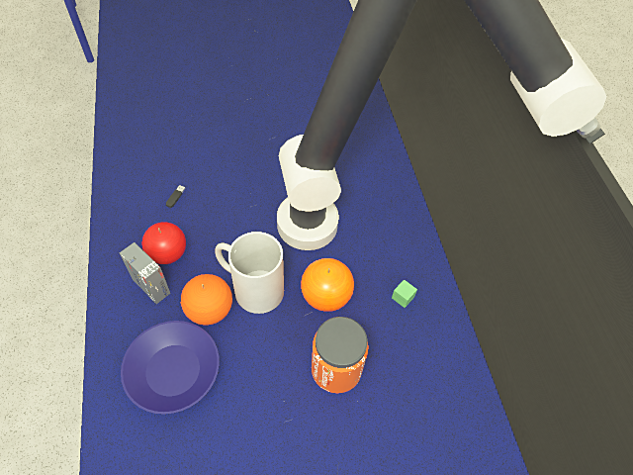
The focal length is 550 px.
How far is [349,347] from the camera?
0.730 m

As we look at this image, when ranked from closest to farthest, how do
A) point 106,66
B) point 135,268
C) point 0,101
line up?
point 135,268 < point 106,66 < point 0,101

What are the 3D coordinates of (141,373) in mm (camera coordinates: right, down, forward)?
(-258, 201, 809)

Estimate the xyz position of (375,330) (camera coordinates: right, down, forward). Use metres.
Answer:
(0.093, 0.146, 0.868)

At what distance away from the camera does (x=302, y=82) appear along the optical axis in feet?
3.886

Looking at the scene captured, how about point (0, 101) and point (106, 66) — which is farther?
point (0, 101)

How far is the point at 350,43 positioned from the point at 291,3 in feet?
2.540

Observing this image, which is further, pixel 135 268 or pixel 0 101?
pixel 0 101

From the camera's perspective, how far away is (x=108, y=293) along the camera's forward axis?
88.8cm

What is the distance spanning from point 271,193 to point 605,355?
61.8 centimetres

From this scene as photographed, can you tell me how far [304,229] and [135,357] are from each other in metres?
0.335

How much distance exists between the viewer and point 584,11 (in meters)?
2.386

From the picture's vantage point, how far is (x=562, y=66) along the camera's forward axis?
0.643 m

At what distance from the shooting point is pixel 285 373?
823 millimetres

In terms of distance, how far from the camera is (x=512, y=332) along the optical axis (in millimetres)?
1171

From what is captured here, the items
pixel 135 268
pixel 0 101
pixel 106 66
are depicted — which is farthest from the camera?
pixel 0 101

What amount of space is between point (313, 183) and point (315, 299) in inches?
6.90

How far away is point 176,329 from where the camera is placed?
838 mm

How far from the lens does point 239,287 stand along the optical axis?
2.698 ft

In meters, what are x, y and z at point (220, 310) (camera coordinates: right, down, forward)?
(-0.144, 0.109, 0.821)

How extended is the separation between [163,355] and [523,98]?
0.621 metres

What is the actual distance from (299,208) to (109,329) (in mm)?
351

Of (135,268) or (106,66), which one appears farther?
(106,66)
